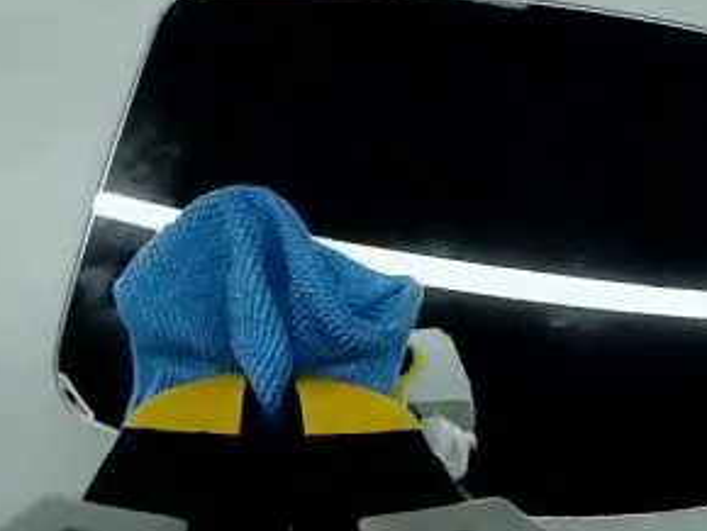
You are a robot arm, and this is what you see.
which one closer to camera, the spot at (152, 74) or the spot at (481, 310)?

the spot at (481, 310)

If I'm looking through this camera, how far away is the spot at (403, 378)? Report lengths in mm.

134 millimetres

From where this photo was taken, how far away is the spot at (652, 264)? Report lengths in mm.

140 millimetres

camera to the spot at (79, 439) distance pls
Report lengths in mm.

145 millimetres

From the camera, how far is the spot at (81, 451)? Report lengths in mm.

144 millimetres

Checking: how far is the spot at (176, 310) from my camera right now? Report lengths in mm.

113 millimetres

